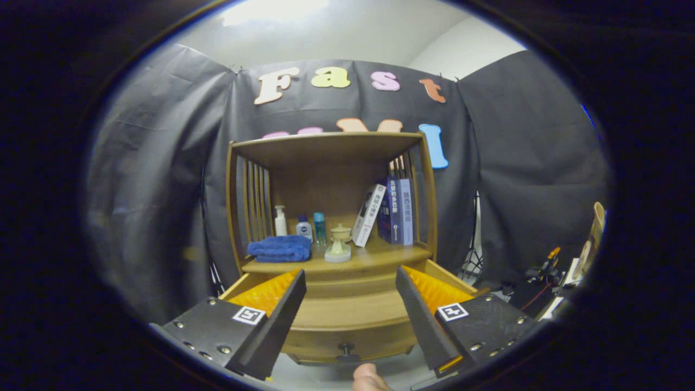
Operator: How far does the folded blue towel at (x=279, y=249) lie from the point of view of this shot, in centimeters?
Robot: 44.4 centimeters.
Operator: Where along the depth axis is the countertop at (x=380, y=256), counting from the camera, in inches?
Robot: 19.1 inches.
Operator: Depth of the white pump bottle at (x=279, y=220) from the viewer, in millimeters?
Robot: 652 millimeters.
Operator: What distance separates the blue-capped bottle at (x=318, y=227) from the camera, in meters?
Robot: 0.662 meters.
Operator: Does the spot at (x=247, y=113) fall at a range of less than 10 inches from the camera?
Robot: No.
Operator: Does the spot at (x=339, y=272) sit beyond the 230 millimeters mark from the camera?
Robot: Yes.
